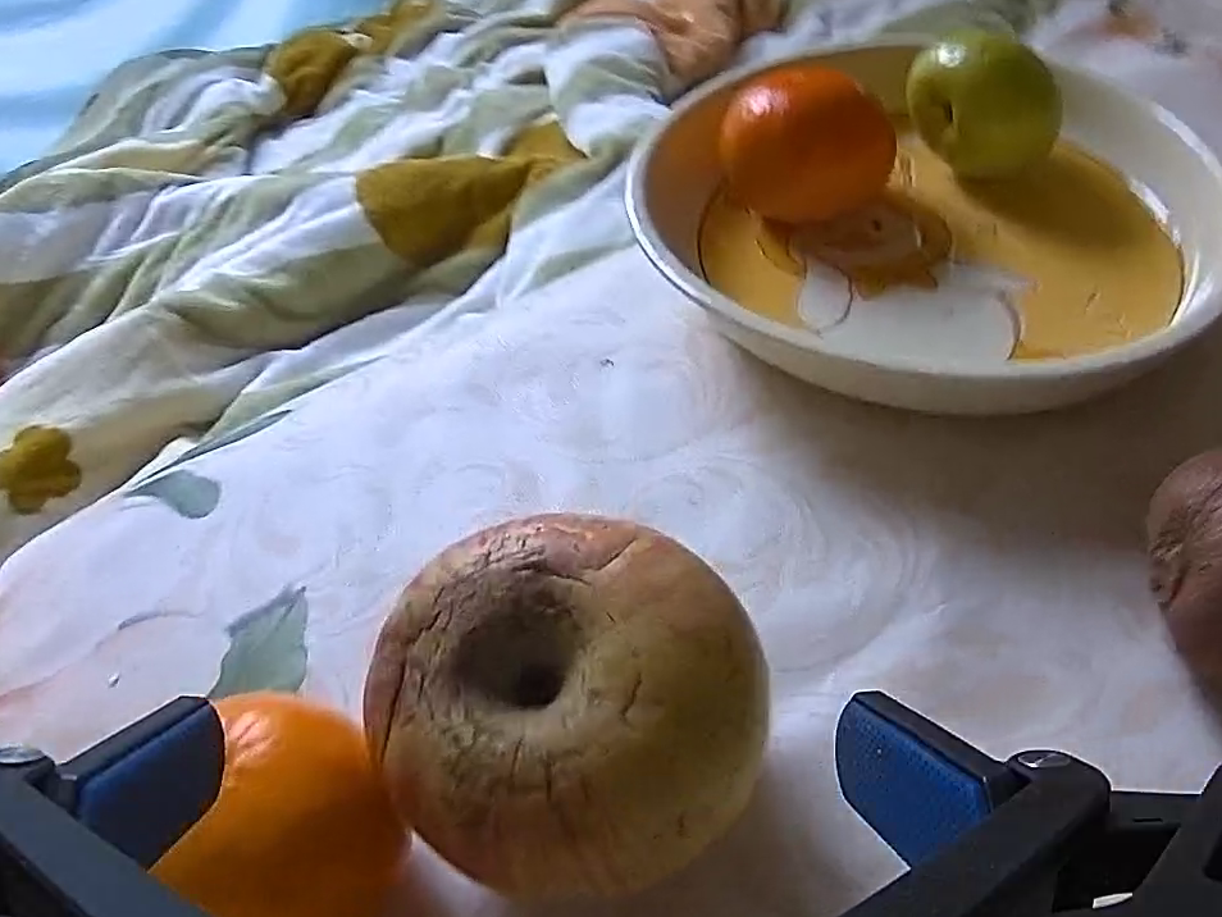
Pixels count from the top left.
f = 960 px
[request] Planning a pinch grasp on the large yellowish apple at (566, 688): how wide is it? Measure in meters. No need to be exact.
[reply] That'd be about 0.07 metres.
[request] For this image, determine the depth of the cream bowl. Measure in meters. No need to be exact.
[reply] It's roughly 0.29 metres from the lens.
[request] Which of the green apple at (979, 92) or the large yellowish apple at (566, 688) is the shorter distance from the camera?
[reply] Pretty sure it's the large yellowish apple.
